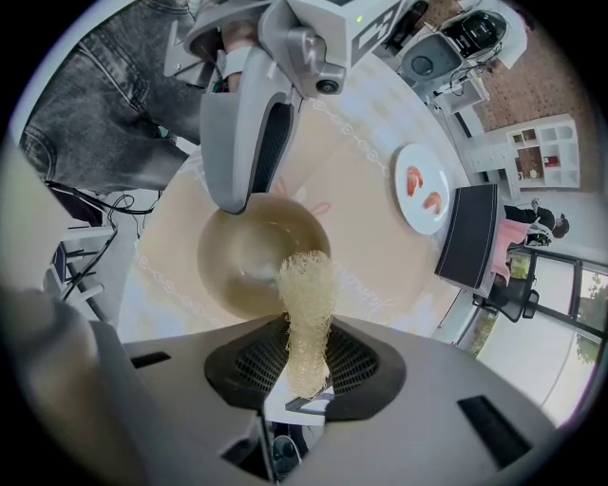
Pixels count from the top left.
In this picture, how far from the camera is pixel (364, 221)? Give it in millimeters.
189 mm.

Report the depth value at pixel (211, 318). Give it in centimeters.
17.1 cm.

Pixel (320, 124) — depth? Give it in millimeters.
159 mm.

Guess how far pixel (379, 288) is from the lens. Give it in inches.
8.3 in.

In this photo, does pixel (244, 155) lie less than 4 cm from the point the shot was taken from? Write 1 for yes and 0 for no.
0

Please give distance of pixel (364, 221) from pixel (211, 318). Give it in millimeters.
259 mm.

